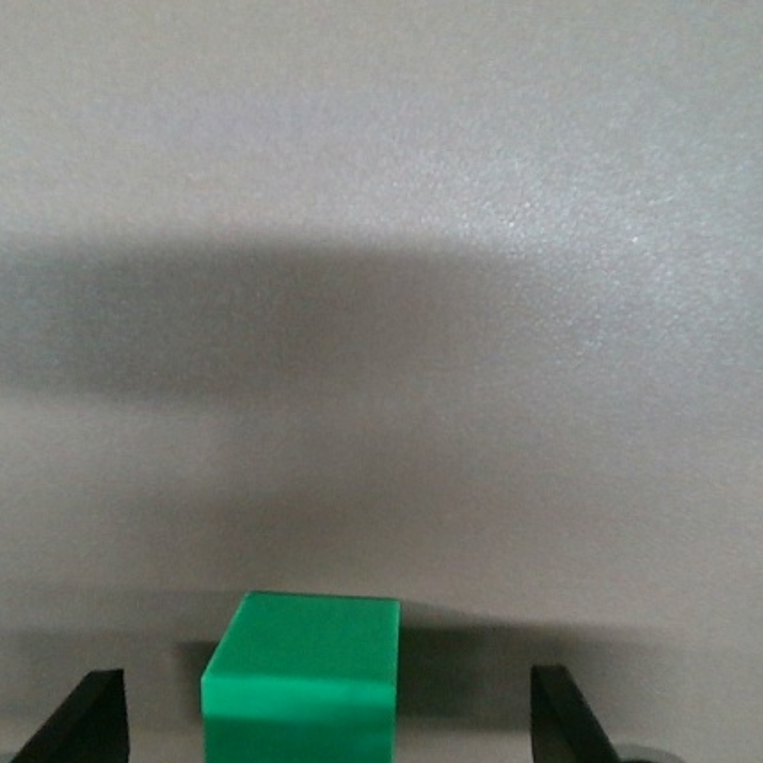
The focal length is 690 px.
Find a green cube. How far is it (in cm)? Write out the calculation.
Pixel: (301, 676)
Endpoints: (203, 715), (393, 724)
Span in the image = sqrt((393 - 203)**2 + (724 - 715)**2) = 190 px
Actual span ~ 3.4 cm
Depth = focal length * actual span / span in the image = 690 * 3.4 / 190 = 12.3 cm
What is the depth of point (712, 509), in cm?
13.9
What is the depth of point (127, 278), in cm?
13.5
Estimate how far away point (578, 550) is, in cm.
14.3
